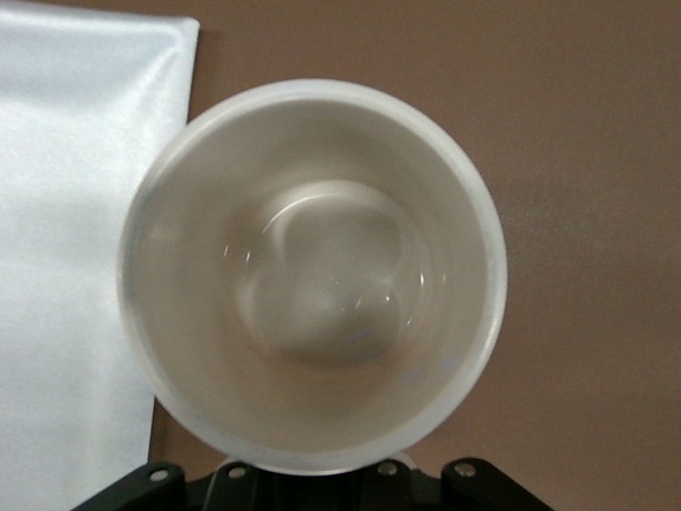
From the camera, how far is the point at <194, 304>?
Around 152 mm.

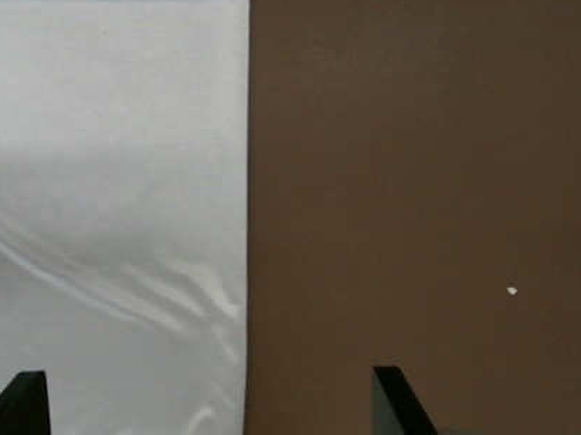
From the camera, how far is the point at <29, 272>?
Around 464 mm.

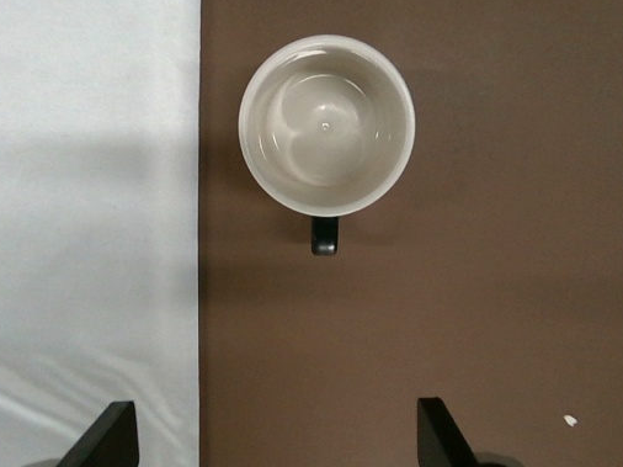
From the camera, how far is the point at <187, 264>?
Around 350 mm.

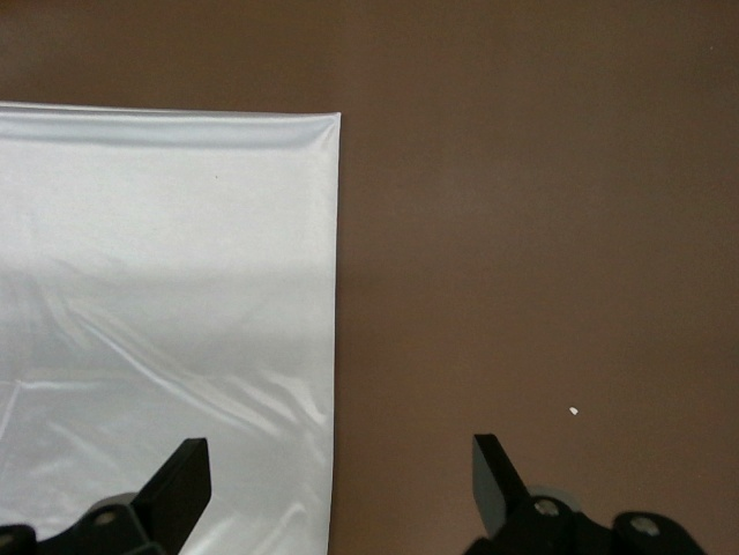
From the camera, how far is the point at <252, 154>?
Around 433 mm.

